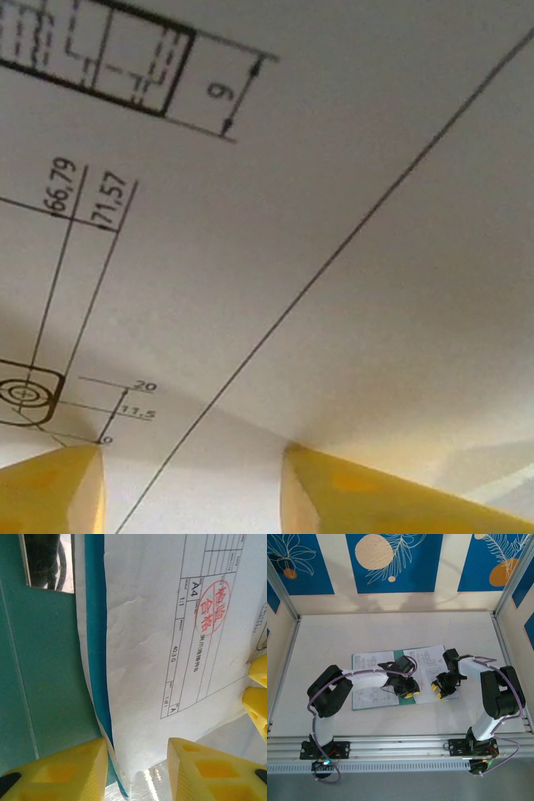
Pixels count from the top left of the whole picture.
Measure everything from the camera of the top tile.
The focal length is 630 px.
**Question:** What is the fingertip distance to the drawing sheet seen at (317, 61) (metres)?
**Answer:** 0.069

